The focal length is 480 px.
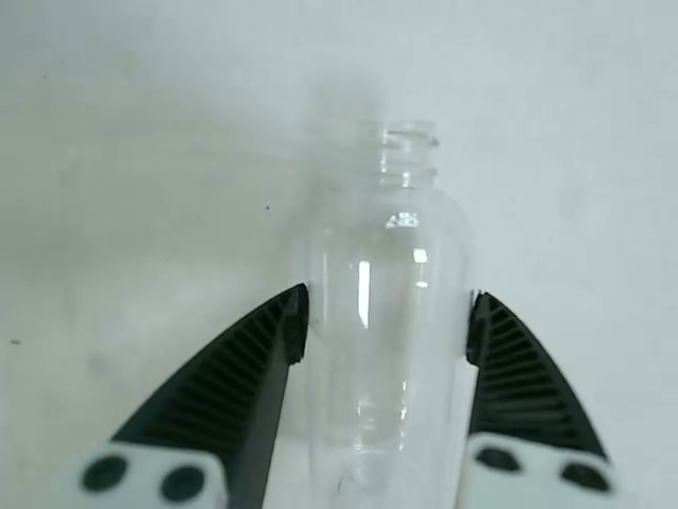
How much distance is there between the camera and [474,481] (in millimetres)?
72

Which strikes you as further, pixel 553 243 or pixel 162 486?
pixel 553 243

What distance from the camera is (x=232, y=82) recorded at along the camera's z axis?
122 millimetres

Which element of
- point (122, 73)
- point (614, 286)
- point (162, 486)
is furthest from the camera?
point (614, 286)

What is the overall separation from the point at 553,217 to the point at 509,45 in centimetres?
5.3

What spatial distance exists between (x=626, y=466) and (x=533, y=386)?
12.6 cm

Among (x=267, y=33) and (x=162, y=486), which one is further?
(x=267, y=33)

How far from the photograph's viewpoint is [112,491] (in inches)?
2.73

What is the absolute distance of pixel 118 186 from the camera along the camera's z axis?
0.407ft

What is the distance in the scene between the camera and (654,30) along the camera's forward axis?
0.456 feet

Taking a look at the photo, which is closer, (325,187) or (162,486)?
(162,486)

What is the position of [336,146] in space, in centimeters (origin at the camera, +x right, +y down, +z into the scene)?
(-0.3, -3.0, 13.2)

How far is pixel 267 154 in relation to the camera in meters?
0.13

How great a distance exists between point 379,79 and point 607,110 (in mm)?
70

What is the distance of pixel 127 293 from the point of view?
0.434 feet

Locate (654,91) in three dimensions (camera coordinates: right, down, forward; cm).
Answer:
(9.2, -4.9, 14.4)

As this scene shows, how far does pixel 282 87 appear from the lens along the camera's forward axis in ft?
0.41

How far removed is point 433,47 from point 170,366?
117 mm

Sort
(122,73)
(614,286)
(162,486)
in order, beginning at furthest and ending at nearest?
(614,286) > (122,73) > (162,486)

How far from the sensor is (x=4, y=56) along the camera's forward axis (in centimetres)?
11.2

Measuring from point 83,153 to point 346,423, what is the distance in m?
0.11

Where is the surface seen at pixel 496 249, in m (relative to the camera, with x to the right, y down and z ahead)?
(0.046, -0.002, 0.149)
